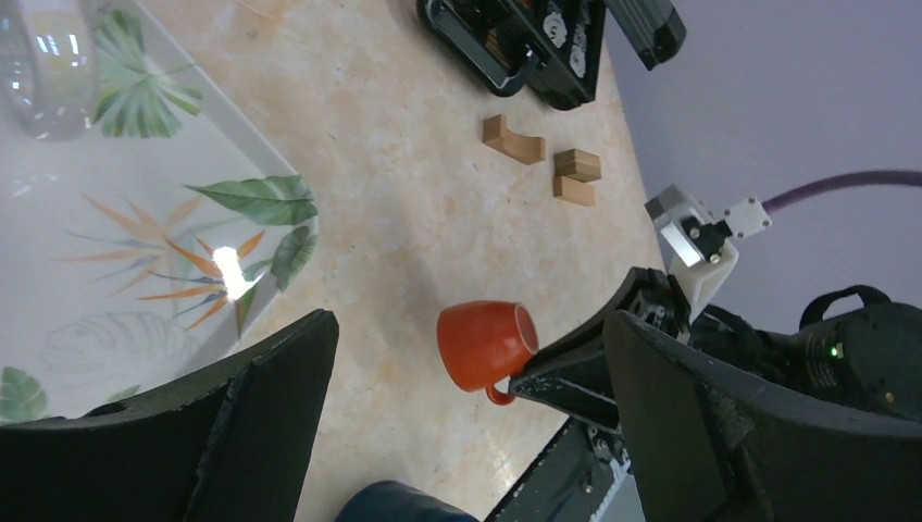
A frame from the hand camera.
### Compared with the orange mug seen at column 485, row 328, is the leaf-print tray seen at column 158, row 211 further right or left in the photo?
left

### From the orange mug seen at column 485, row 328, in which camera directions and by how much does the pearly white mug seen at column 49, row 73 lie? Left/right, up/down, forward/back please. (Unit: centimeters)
left: 15.3 centimetres, then up: 10.9 centimetres, then back: 15.9 centimetres

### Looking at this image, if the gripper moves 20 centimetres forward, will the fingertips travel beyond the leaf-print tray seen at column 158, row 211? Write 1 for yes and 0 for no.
1

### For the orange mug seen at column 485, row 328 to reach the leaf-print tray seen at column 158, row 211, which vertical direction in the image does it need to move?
up

